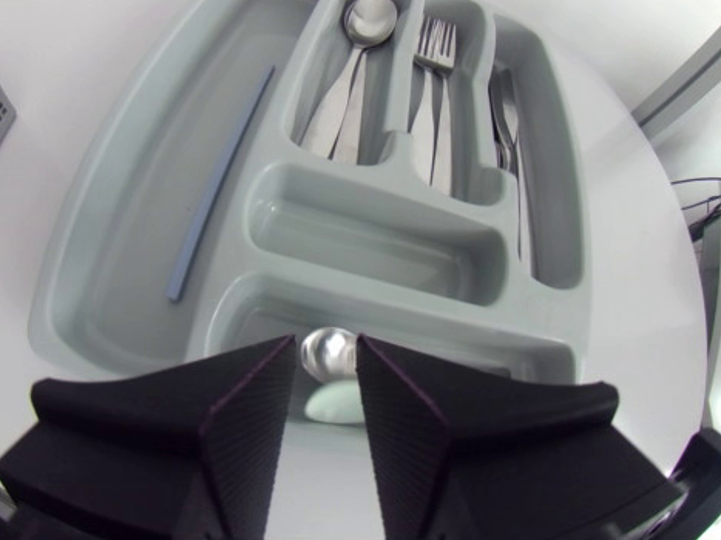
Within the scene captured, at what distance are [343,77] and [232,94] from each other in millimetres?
79

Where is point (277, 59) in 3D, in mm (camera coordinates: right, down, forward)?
(-60, -157, 222)

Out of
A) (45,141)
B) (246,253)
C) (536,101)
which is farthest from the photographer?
(536,101)

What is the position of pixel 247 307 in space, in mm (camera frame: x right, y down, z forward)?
(-51, 18, 155)

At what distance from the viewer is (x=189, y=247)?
165mm

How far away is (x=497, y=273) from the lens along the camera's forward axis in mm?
169

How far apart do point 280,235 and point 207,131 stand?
88 mm

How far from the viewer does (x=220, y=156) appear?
189 millimetres

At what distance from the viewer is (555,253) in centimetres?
20.4

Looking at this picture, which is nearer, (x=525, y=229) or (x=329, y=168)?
(x=329, y=168)

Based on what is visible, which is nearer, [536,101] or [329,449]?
[329,449]

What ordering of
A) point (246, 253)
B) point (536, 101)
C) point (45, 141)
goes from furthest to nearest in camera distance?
point (536, 101), point (45, 141), point (246, 253)

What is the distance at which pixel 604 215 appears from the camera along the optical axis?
0.274 metres

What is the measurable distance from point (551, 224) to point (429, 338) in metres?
0.120

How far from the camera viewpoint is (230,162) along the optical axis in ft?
0.615

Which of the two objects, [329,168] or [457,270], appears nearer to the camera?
[329,168]

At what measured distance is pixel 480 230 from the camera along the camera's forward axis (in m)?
0.170

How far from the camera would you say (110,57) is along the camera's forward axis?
190mm

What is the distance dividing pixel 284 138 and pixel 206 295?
0.257ft

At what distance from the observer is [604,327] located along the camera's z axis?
9.20 inches

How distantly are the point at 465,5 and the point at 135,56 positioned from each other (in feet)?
0.940

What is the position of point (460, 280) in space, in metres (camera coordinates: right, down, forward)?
(0.055, 0.006, 0.187)

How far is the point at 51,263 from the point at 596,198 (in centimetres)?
40.7
